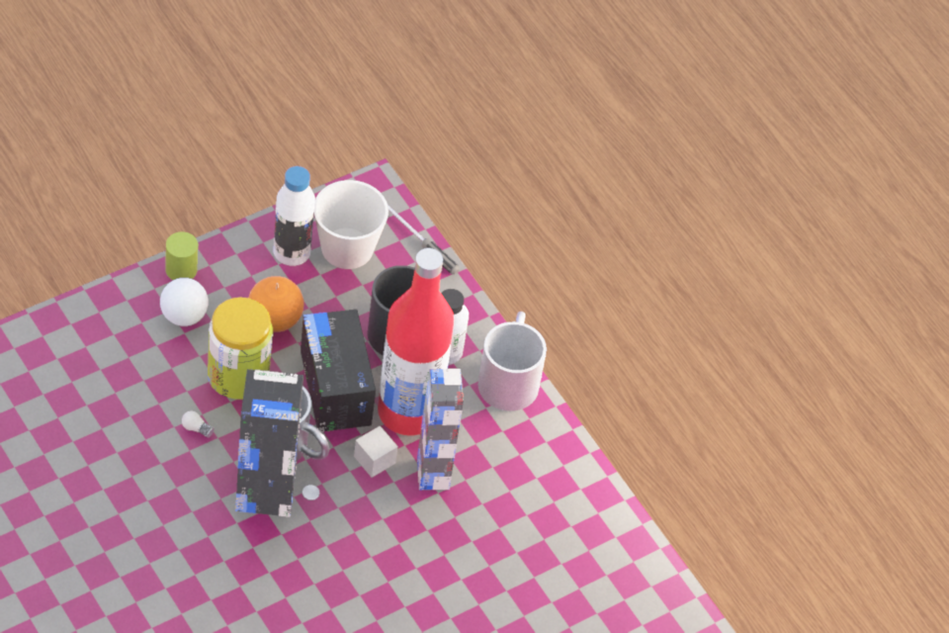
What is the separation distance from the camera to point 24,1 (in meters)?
4.778

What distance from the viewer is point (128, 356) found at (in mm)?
3664

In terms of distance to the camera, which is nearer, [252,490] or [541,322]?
[252,490]

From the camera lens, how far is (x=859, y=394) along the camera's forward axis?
4481 millimetres

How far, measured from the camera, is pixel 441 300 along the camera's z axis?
3.473m

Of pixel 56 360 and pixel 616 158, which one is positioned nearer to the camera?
pixel 56 360

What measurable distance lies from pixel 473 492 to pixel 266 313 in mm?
324

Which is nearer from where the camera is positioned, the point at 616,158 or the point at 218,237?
the point at 218,237

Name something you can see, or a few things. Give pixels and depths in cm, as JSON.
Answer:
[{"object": "cup", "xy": [349, 222], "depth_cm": 379.8}, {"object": "block", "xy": [376, 451], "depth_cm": 357.4}]

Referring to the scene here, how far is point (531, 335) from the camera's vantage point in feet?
11.983

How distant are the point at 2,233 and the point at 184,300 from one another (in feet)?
3.043

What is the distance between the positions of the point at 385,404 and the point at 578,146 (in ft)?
3.905

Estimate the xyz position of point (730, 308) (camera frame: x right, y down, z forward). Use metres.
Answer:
(0.383, -0.013, 4.552)

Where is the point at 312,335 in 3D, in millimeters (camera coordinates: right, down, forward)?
(-193, 23, 3613)

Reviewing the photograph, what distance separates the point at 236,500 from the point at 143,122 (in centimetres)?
126.0

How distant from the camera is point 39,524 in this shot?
3513mm

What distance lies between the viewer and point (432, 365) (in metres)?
3.523

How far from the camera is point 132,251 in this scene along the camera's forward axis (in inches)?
177.55
